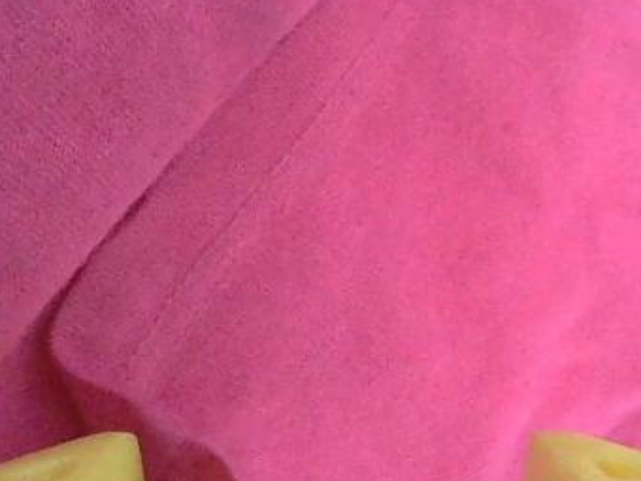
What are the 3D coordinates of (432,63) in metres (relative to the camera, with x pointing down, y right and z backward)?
(-0.028, 0.018, -0.116)

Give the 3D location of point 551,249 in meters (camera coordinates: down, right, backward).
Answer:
(0.002, 0.050, -0.160)

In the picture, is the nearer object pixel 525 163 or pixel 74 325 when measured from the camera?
pixel 74 325

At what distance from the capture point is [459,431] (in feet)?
0.518

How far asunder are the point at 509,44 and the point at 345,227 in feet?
0.139

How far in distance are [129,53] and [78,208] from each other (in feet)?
0.062

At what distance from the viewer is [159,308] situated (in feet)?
0.337

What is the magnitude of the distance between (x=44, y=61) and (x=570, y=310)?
133 millimetres

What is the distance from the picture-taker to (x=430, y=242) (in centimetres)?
13.6

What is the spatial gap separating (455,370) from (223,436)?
0.179 feet

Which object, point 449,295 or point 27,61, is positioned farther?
point 449,295

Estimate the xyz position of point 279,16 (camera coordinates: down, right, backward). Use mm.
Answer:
(-29, -5, -93)

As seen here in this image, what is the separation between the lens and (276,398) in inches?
4.88

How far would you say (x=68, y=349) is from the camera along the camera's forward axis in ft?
0.312

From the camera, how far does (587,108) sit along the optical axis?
146mm

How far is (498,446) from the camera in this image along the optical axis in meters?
0.167

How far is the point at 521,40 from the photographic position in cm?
12.6

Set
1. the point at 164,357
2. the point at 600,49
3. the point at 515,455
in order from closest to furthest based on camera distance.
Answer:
1. the point at 164,357
2. the point at 600,49
3. the point at 515,455

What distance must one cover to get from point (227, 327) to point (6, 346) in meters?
0.034

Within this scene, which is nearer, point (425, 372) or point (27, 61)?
point (27, 61)

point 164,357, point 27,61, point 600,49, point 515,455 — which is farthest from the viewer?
point 515,455

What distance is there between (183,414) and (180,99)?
0.161ft

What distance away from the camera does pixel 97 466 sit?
3.18 inches
